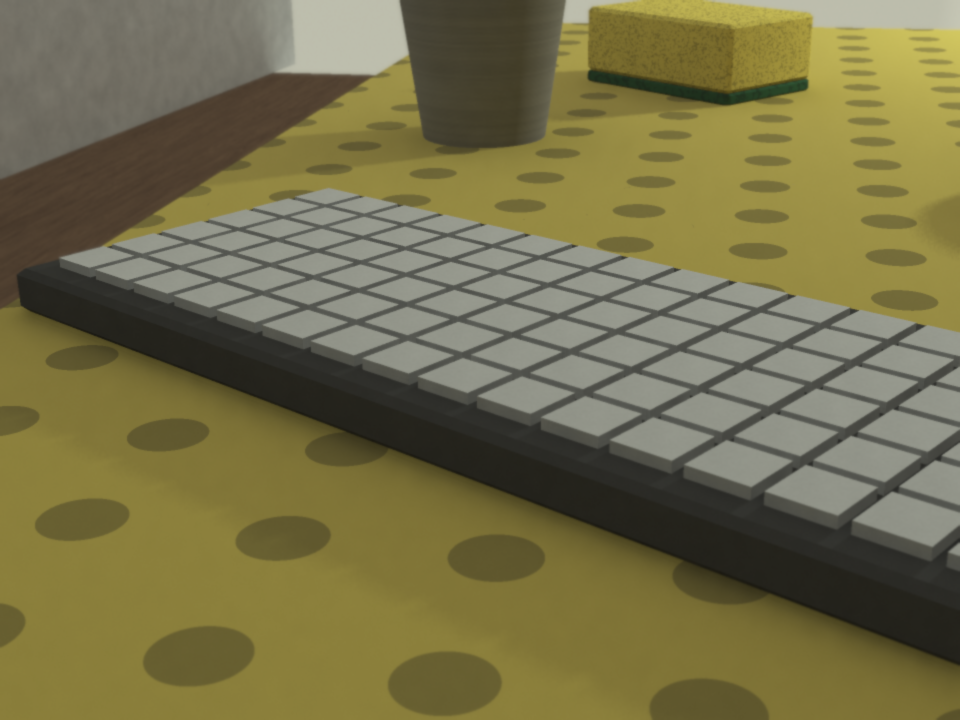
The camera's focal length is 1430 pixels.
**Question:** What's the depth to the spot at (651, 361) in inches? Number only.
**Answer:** 13.8

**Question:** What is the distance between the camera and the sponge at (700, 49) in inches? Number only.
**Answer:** 29.0

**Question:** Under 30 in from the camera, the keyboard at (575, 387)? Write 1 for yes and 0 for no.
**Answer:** 1

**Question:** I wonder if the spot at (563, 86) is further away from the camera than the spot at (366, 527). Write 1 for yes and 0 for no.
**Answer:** 1

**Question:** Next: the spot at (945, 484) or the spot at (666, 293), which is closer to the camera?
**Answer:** spot at (945, 484)

